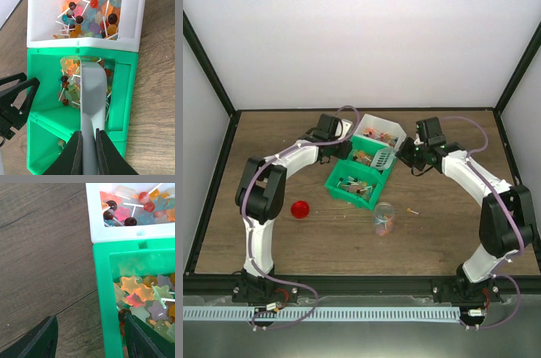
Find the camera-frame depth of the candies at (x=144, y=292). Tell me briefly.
About 15.2 cm from the camera.

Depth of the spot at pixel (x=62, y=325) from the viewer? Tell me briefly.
Somewhere near 15.7 cm.

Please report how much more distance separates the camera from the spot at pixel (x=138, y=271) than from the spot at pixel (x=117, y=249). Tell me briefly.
The gap is 4.2 cm.

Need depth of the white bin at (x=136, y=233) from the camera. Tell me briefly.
I'd estimate 10.1 cm.

